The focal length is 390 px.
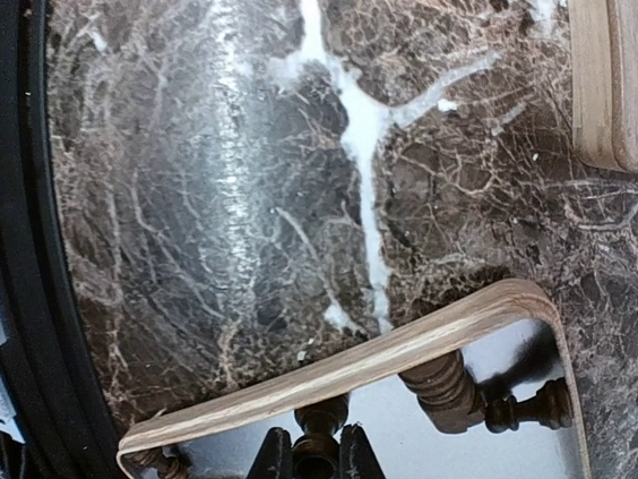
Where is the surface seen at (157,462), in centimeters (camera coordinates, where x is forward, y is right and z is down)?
(13.5, -6.8, 9.4)

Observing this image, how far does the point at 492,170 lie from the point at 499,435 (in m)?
0.096

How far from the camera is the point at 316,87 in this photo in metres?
0.102

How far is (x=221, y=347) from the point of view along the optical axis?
4.97 inches

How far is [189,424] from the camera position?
12.2cm

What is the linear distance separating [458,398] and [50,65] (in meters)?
0.180

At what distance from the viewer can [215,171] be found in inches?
4.39

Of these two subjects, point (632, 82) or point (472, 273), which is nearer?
point (632, 82)

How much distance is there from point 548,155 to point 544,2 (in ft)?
0.153

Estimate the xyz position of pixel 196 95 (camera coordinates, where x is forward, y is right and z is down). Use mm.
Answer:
(107, -36, -43)

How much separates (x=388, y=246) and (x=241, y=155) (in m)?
0.050

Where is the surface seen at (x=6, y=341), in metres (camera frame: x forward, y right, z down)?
(0.144, -0.154, 0.050)

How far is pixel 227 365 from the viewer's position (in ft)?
0.419

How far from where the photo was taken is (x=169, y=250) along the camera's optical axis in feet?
0.393

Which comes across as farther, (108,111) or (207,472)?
(207,472)

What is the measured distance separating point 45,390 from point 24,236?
79mm

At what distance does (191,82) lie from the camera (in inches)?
4.16

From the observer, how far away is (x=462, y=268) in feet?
0.359

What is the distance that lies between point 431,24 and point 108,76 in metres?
0.102

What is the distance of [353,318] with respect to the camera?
0.386 ft

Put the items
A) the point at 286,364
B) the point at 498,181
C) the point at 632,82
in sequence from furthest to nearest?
the point at 286,364 → the point at 498,181 → the point at 632,82

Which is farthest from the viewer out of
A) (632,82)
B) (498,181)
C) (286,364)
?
(286,364)

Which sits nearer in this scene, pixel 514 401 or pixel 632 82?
pixel 632 82
